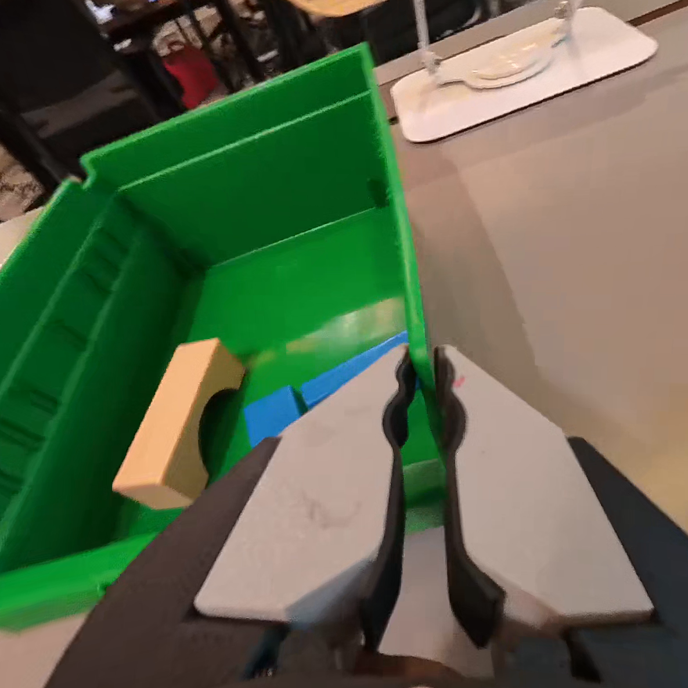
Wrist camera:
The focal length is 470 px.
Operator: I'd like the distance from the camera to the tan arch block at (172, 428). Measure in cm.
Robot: Close to 24.5 cm.
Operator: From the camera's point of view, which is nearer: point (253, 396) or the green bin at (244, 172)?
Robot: I'd say point (253, 396).
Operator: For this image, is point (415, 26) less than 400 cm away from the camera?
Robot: yes
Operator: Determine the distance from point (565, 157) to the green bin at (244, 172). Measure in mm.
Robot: Approximately 229 mm.
